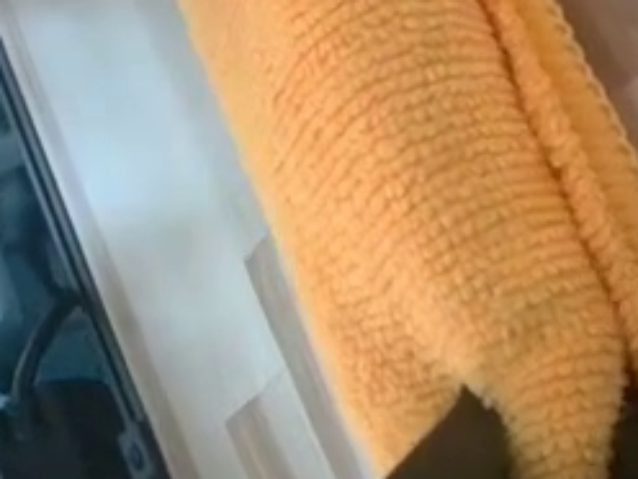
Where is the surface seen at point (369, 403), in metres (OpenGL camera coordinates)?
(0.007, -0.021, -0.106)

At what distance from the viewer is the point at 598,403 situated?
0.284ft

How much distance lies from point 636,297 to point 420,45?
39 mm

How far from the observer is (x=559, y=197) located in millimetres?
95

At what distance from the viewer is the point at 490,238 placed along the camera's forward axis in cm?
9.3

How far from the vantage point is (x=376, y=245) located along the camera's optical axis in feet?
0.332

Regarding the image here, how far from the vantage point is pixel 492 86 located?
0.099m

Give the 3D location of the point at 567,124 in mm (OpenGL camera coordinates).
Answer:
(29, 13, -95)

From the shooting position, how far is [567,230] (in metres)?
0.093

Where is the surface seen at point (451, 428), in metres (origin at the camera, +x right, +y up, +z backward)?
(0.014, -0.020, -0.087)

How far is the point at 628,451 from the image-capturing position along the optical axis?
3.16 inches

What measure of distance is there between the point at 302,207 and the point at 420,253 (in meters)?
0.021

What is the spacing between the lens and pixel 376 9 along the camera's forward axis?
10.3 centimetres

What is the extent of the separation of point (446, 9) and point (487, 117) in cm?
1.5

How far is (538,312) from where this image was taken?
0.090 m

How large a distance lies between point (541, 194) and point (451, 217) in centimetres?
1.1
